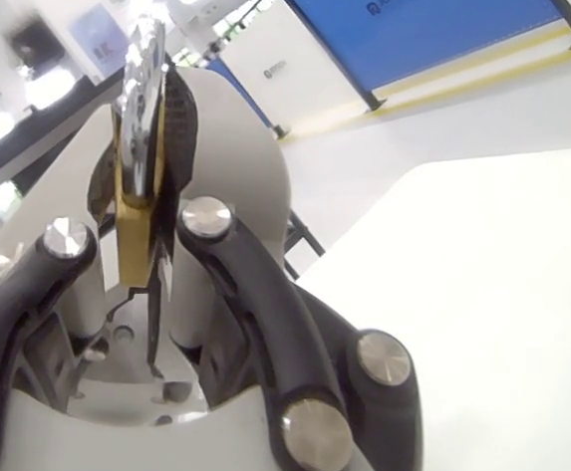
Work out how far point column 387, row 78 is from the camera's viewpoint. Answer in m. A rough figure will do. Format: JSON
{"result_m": 3.49}
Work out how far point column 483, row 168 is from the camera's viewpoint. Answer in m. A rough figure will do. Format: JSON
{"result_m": 0.66}
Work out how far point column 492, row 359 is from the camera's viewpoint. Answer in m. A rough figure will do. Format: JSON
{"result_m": 0.44}
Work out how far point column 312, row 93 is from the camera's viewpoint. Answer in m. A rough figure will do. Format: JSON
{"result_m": 4.05}
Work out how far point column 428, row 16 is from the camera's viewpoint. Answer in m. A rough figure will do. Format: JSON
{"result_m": 2.83}
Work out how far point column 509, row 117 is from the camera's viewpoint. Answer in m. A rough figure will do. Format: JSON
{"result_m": 2.35}
